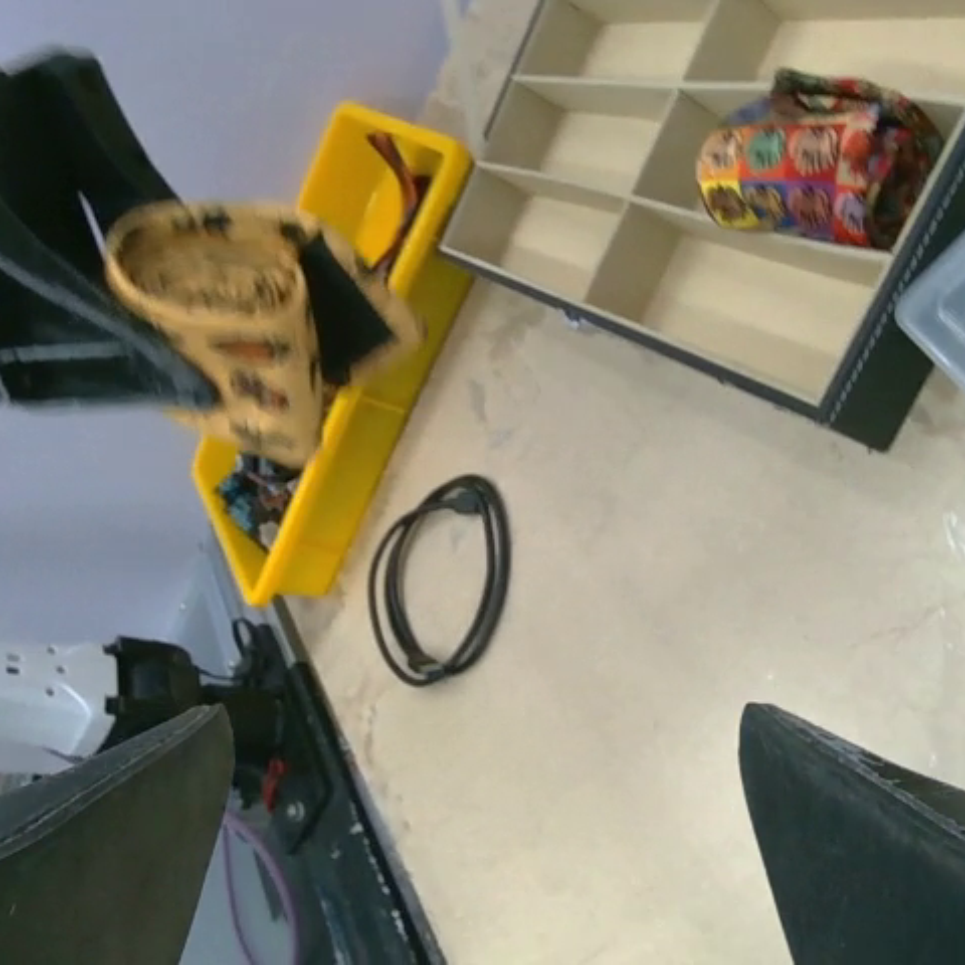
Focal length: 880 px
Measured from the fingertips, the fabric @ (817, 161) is 10.7 inches away.
